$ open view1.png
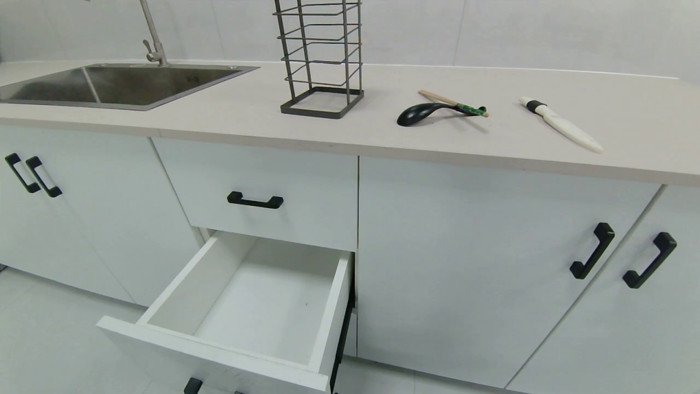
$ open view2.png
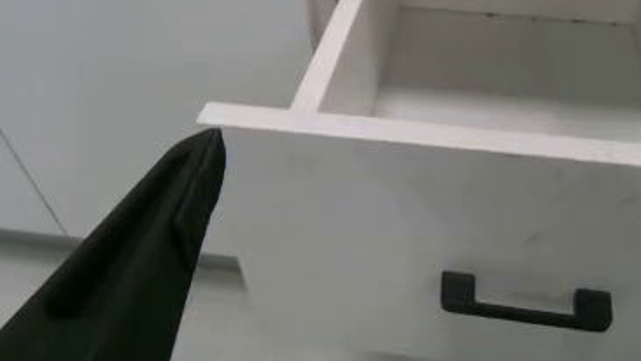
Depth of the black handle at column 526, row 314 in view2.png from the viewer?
32.6 centimeters

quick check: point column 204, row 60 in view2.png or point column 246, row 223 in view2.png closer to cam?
point column 246, row 223 in view2.png

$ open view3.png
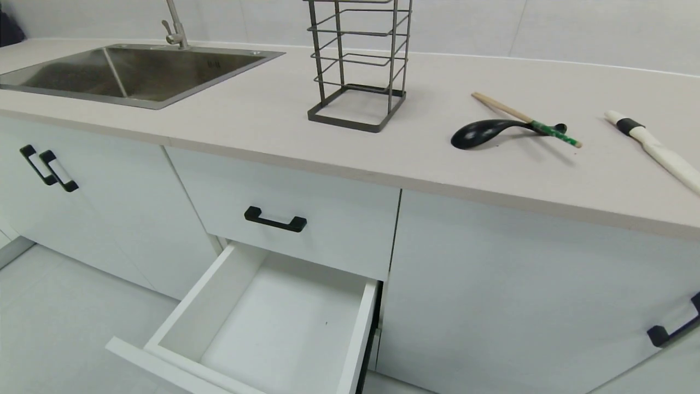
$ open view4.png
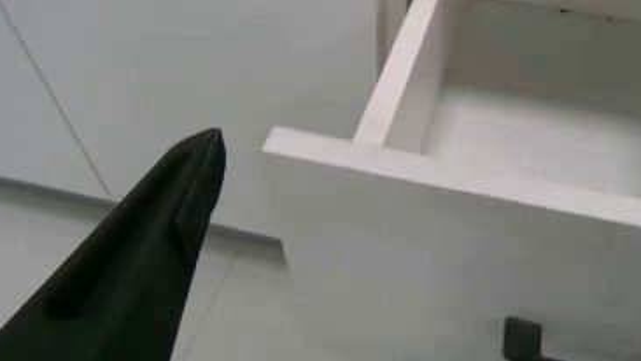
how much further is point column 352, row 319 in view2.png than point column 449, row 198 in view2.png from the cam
10.3 centimeters

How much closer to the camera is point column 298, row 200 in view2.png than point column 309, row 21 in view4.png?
15.9 centimeters

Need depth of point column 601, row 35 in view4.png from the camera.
58.3 centimeters

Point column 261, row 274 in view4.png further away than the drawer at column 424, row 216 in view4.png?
yes

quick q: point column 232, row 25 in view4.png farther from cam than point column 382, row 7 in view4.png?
yes

